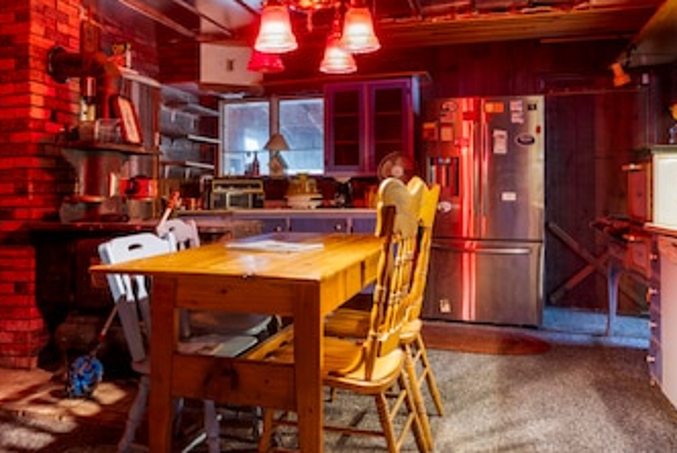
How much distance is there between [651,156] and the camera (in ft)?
12.0

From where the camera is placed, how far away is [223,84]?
5.69m

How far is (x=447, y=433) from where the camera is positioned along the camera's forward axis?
286 centimetres

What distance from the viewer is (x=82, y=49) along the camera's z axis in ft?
13.5

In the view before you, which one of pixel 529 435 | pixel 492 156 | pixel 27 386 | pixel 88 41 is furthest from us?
pixel 492 156

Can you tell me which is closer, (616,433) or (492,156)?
(616,433)

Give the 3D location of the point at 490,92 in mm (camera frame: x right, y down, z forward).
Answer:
(1404, -1265, 5842)

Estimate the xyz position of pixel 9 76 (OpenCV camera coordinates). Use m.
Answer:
(-2.05, -0.93, 3.65)

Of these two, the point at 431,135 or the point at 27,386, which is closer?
the point at 27,386

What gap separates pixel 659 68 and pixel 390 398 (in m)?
4.16

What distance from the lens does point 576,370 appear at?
3.90m

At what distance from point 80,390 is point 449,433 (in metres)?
1.87

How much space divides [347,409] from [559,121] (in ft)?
12.6

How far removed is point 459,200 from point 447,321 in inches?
40.1

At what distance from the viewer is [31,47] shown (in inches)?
143

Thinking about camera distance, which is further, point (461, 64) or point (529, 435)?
point (461, 64)

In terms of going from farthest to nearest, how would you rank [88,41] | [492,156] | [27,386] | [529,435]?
[492,156]
[88,41]
[27,386]
[529,435]

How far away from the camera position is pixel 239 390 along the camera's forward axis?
6.81ft

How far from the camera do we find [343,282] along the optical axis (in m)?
2.32

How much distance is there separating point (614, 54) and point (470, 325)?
8.97 ft

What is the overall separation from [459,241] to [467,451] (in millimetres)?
2827

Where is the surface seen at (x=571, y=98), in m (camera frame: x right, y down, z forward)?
(2.12, -1.19, 5.78)

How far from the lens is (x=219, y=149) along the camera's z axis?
620 cm
